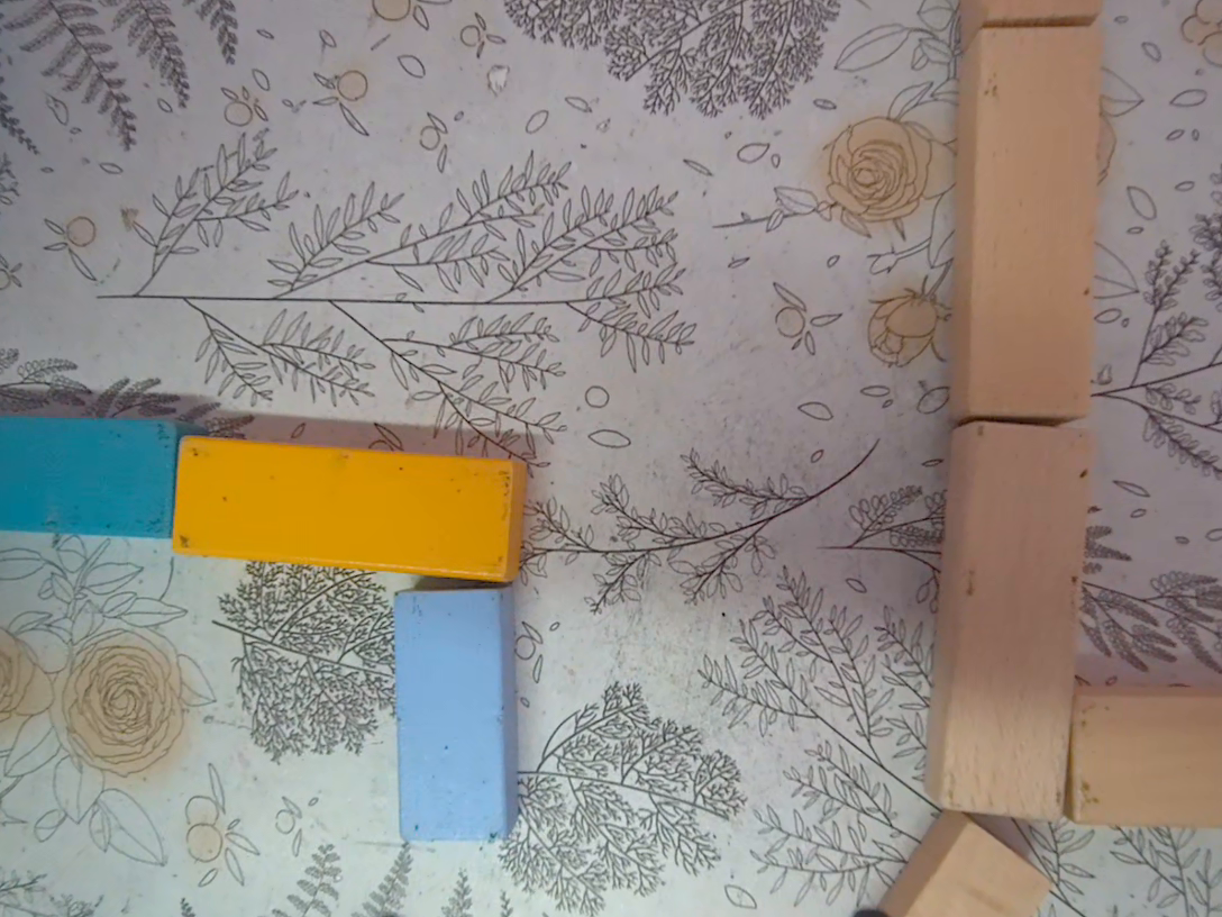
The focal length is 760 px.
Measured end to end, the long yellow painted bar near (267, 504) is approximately 0.093 meters.
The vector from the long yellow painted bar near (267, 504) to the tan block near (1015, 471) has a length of 0.191 meters.
